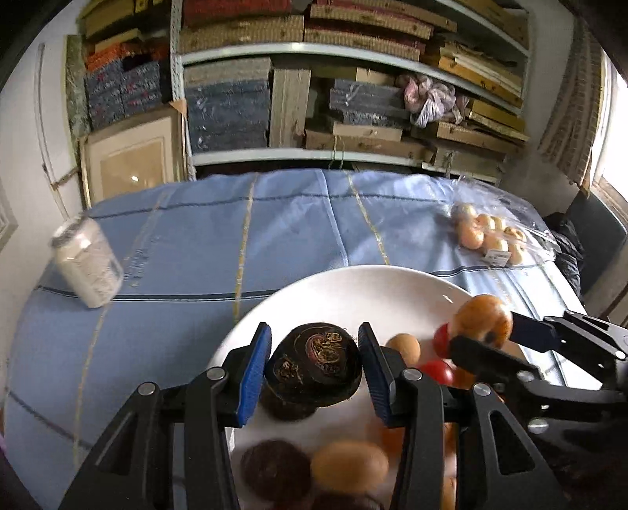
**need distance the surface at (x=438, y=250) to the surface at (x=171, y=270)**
32.0 cm.

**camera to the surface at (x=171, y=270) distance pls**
23.0 cm.

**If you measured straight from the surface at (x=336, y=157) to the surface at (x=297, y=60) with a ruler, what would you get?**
53.3 cm.

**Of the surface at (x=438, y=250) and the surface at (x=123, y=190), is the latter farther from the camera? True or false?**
True.

